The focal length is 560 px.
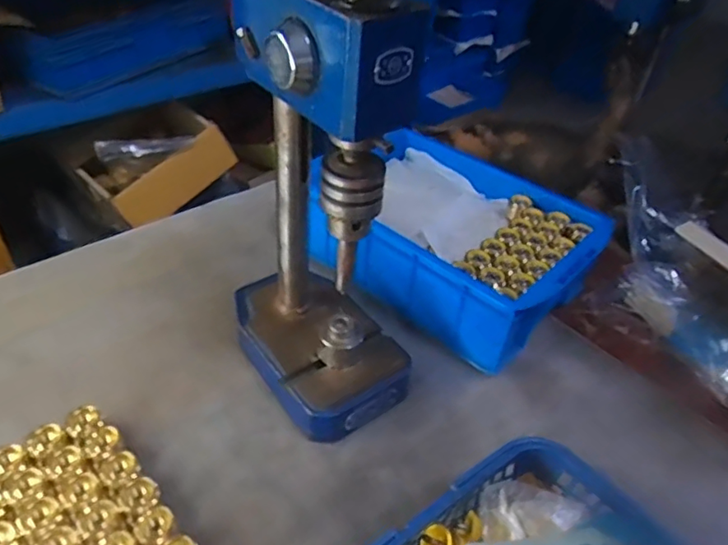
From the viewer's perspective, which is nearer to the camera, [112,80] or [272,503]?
[272,503]

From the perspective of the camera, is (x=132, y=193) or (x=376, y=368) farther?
(x=132, y=193)

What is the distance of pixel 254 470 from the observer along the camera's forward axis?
0.509 metres

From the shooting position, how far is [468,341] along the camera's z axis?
61.5cm

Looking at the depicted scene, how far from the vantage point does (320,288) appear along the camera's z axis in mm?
616

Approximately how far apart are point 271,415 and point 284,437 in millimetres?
28

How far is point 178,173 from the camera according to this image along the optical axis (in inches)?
51.65

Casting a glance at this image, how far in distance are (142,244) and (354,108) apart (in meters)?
0.476

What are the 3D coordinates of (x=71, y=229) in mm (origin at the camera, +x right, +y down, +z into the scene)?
(-688, -100, 1338)

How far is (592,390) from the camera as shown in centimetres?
60.6

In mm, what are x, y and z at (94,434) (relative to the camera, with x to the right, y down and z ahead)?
(-239, 143, 500)

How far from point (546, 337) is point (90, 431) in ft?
1.605

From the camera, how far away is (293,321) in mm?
579

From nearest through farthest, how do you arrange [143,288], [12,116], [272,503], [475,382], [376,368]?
[272,503] → [376,368] → [475,382] → [143,288] → [12,116]

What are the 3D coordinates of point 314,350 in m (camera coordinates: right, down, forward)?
(-0.049, 0.078, 0.559)

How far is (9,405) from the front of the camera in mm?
541

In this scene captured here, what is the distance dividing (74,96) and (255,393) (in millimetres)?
850

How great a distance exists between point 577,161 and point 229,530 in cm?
66.8

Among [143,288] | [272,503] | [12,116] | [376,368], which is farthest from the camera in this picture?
[12,116]

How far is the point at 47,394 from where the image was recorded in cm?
55.0

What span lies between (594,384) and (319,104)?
43.6 cm

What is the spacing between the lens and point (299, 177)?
1.627 feet

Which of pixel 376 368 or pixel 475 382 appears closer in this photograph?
pixel 376 368
